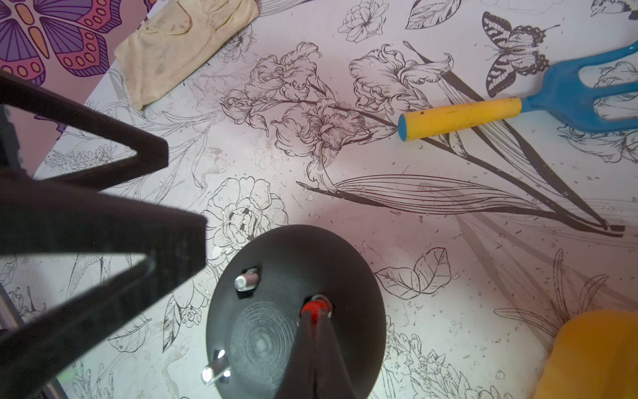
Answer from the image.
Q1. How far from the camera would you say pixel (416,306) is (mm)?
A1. 197 mm

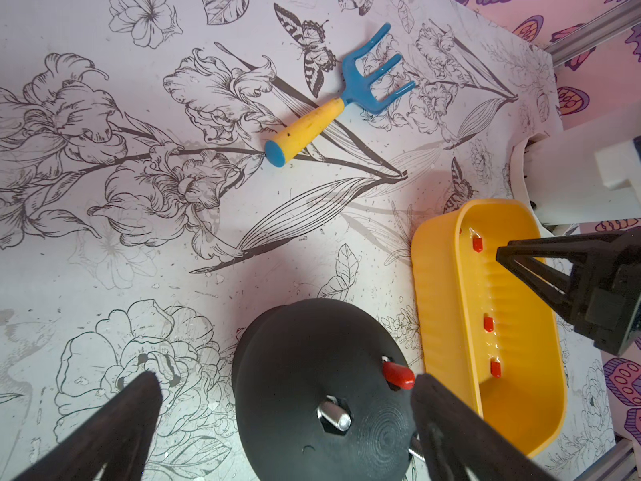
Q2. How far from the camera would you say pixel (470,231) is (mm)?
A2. 400 mm

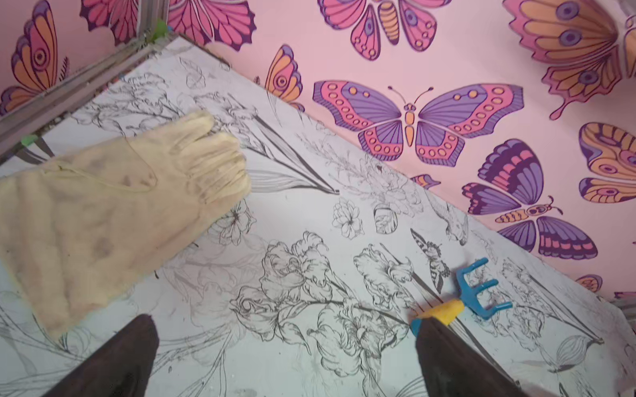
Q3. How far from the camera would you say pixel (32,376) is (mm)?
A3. 164 mm

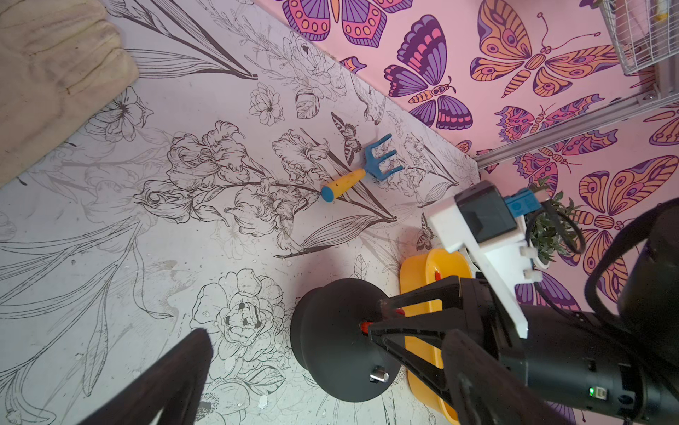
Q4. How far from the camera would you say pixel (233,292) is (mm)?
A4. 270 mm

